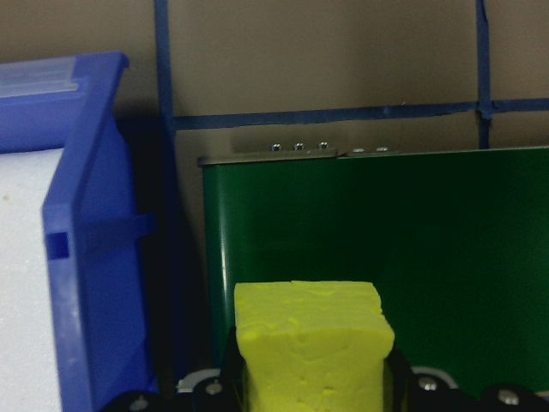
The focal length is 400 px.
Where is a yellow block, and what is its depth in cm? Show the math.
Location: (309, 343)
Edge pixels: (238, 346), (393, 346)
Apparent size = 393 − 238 = 155 px
Actual size ≈ 5.1 cm
Depth = focal length × actual size / apparent size = 400 × 5.1 / 155 = 13.2 cm
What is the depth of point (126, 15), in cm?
26.6
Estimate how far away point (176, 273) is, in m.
0.27
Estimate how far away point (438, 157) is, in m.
0.22
